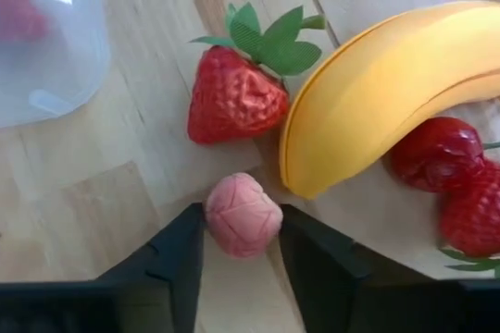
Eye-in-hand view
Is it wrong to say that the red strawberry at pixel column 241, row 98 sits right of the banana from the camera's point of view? yes
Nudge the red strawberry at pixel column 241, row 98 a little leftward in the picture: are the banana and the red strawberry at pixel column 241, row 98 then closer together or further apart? further apart
